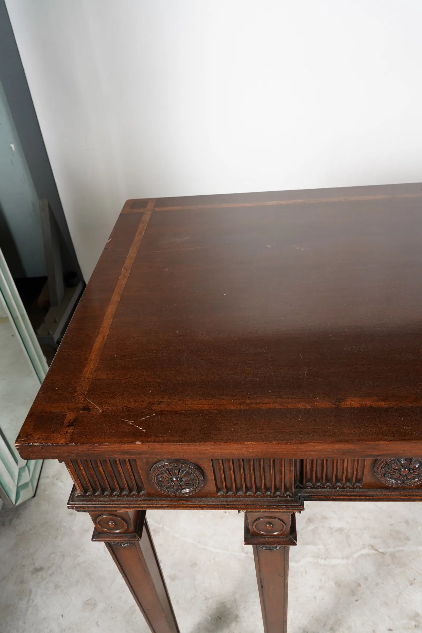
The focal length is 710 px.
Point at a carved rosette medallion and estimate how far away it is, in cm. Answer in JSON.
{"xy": [176, 478], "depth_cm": 98.0}
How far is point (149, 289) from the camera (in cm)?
120.2
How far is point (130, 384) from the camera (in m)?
1.001
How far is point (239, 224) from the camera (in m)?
1.361
